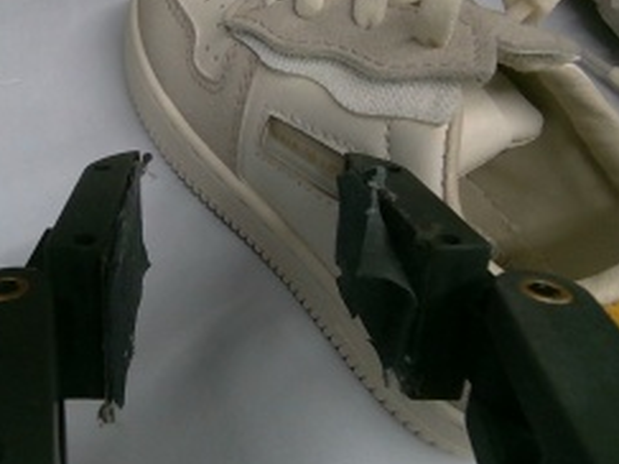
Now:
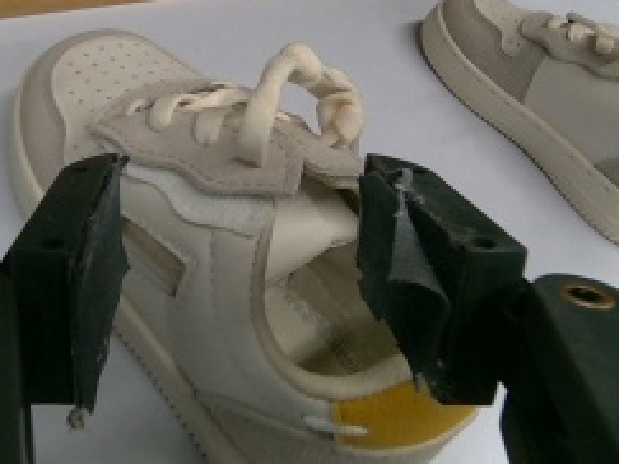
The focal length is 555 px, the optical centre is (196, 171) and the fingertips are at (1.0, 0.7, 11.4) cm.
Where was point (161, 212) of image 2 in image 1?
[320, 107]
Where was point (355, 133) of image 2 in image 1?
[555, 1]
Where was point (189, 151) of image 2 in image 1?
[350, 36]
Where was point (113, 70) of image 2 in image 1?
out of view
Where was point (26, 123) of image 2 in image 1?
[146, 30]
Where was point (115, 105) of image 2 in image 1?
out of view
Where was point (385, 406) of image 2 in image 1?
out of view
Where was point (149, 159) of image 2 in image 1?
[301, 48]
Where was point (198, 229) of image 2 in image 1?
[370, 121]
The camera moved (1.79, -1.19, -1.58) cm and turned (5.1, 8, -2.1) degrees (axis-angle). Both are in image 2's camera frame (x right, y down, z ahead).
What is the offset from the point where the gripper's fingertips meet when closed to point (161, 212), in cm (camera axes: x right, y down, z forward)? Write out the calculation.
In image 1: (320, 107)
Lens distortion: small
Without the rotation = (320, 107) rotated by (-5.1, -8, 2.1) degrees = (241, 161)
Parallax in x = 241 - 161 = 80 px
Pixels from centre = 241 - 196 = 45 px
Depth = (focal length · move right - pixels from centre · move ahead) / parallax = (555 · 1.79 - 45 · (-1.58)) / 80 = (993.45 - (-71.1)) / 80 = 1064.55 / 80 = 13.3 cm
Right of the camera = (x - centre x) · depth / focal length = (161 - 196) · 13.3 / 555 = -0.8 cm
Down from the camera = (y - centre y) · depth / focal length = (212 - 171) · 13.3 / 555 = 1.0 cm
From the fingertips = (right, down, depth) - fingertips = (-0.8, 1.0, 13.3) - (1.0, 0.7, 11.4) = (-1.8, 0.3, 1.9) cm
If I closed now, would that point be between the fingertips? no
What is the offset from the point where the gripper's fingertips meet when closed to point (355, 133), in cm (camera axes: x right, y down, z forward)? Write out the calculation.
In image 1: (555, 1)
Lens distortion: small
Without the rotation = (555, 1) rotated by (-5.1, -8, 2.1) degrees = (452, 75)
Parallax in x = 452 - 355 = 97 px
Pixels from centre = 452 - 196 = 256 px
Depth = (focal length · move right - pixels from centre · move ahead) / parallax = (555 · 1.79 - 256 · (-1.58)) / 97 = (993.45 - (-404.48)) / 97 = 1397.93 / 97 = 14.4 cm
Right of the camera = (x - centre x) · depth / focal length = (355 - 196) · 14.4 / 555 = 4.1 cm
Down from the camera = (y - centre y) · depth / focal length = (133 - 171) · 14.4 / 555 = -1.0 cm
From the fingertips = (right, down, depth) - fingertips = (4.1, -1.0, 14.4) - (1.0, 0.7, 11.4) = (3.1, -1.7, 3.0) cm
If I closed now, would that point be between the fingertips? no
